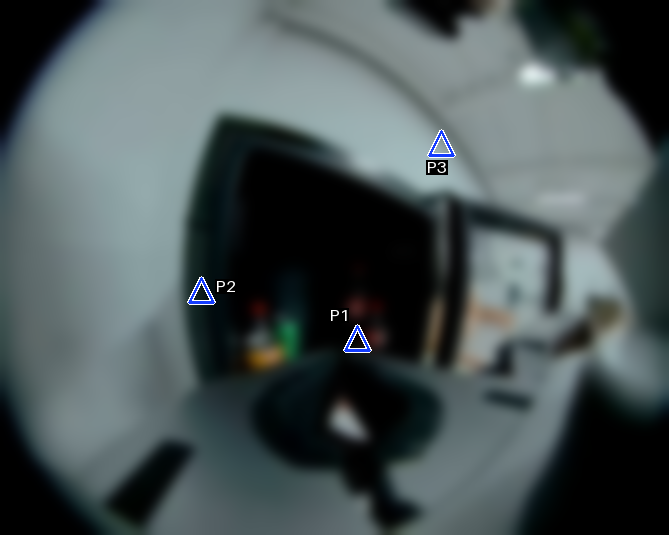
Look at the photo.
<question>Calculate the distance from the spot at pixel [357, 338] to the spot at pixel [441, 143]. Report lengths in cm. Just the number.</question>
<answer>219.0</answer>
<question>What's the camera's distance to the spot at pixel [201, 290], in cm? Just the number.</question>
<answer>9.9</answer>
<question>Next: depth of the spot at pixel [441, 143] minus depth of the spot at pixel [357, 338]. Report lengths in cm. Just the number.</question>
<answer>95.7</answer>
